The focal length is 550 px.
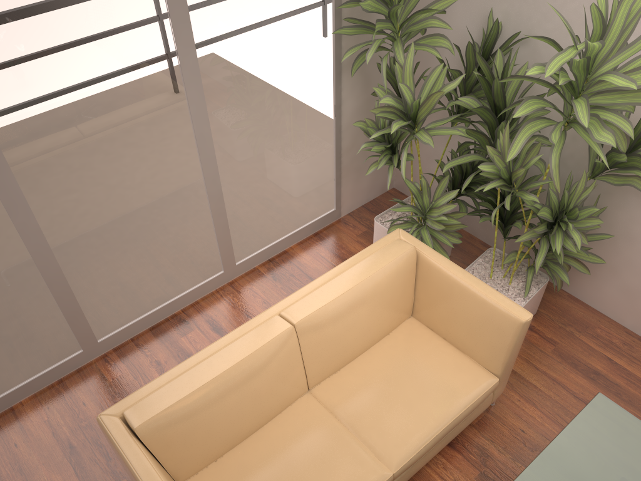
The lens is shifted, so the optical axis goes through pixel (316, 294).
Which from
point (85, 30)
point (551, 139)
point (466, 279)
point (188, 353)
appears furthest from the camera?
point (188, 353)

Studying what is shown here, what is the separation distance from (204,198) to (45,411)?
154 centimetres

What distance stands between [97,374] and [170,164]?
135 centimetres

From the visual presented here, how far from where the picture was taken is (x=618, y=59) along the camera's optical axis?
209cm

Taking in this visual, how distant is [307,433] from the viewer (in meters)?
2.59

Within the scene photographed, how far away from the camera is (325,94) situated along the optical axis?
138 inches

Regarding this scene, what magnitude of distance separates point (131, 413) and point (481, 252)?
275cm

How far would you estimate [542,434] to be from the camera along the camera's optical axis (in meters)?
3.00

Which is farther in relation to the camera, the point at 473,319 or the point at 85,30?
the point at 473,319

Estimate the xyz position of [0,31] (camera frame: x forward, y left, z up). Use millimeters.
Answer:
(2168, 1237, 1032)

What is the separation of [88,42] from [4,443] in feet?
7.08

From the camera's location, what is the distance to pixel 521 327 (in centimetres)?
255

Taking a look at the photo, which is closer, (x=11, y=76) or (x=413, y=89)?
(x=11, y=76)

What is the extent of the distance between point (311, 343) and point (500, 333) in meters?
0.91

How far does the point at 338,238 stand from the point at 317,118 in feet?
3.09

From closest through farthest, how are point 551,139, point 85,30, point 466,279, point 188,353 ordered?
1. point 551,139
2. point 85,30
3. point 466,279
4. point 188,353

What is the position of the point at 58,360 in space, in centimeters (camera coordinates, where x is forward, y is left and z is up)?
(325, 152, -39)

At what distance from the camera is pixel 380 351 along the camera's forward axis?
291 centimetres

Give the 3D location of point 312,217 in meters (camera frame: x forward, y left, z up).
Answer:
(4.08, 0.03, 0.57)

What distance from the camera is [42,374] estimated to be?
10.6 ft

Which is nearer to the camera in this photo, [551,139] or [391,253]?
[551,139]

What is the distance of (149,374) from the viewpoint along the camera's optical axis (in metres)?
3.35

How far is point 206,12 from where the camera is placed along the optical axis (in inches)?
105
